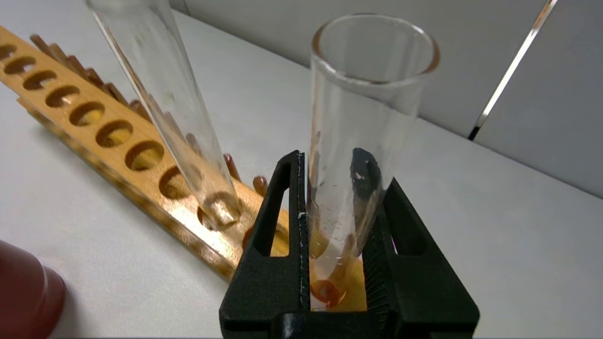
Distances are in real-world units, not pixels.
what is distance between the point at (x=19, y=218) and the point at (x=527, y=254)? 40.3 centimetres
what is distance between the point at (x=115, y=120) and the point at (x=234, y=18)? 23.4 centimetres
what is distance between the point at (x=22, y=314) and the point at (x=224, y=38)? 33.8 centimetres
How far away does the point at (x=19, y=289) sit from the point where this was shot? 19.0 centimetres
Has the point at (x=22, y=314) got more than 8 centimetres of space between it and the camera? yes
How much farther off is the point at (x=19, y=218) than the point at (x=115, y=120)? 6.3 centimetres
